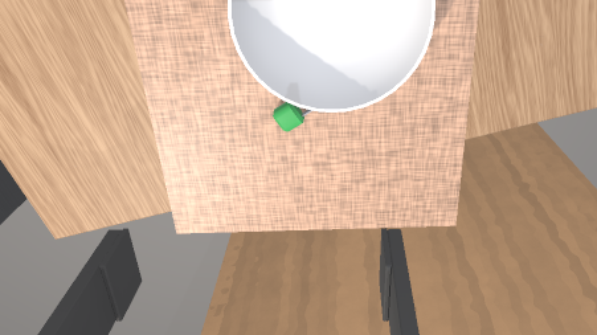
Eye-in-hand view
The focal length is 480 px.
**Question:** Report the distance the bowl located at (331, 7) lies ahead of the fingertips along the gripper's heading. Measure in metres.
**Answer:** 0.318

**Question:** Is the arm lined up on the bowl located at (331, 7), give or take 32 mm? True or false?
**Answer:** true

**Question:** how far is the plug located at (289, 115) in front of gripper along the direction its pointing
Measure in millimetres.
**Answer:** 303

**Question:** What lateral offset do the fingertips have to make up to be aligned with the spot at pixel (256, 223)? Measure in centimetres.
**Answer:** left by 7.0

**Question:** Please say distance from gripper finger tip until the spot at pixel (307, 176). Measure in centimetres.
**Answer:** 36.4

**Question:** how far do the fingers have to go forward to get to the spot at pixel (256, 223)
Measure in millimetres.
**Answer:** 318

